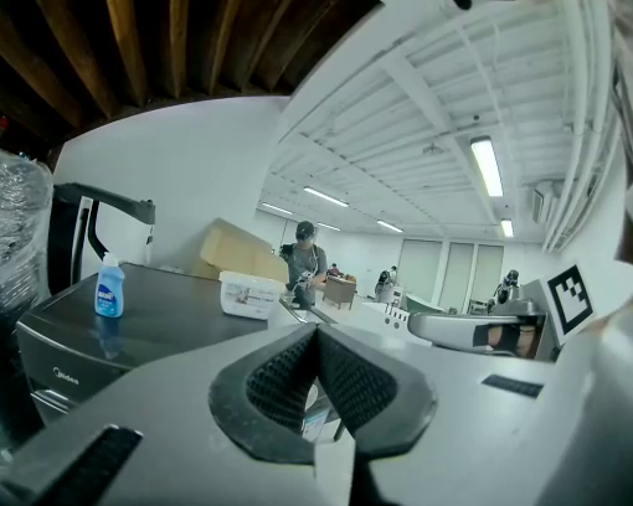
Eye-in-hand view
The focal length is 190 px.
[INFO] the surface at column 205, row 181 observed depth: 53.0 inches
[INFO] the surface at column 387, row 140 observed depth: 80.2 inches
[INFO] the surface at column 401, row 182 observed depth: 119.8 inches
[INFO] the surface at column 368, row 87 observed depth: 51.9 inches
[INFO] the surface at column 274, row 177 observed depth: 166.1 inches
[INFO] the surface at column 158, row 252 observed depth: 47.7 inches
